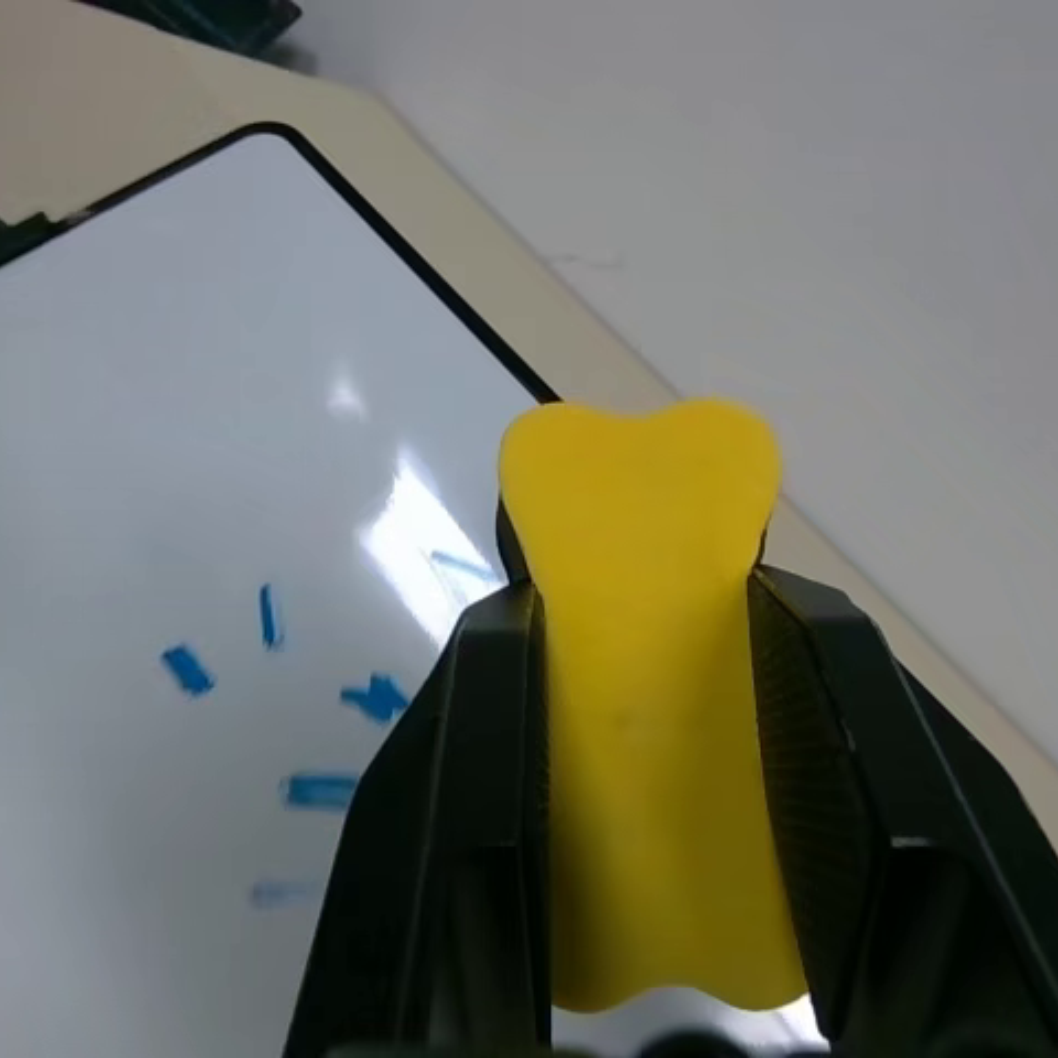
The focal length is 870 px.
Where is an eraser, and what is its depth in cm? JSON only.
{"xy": [651, 706], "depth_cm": 9.2}
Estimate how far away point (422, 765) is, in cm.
6.8
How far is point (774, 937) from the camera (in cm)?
8.3
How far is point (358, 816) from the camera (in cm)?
6.5
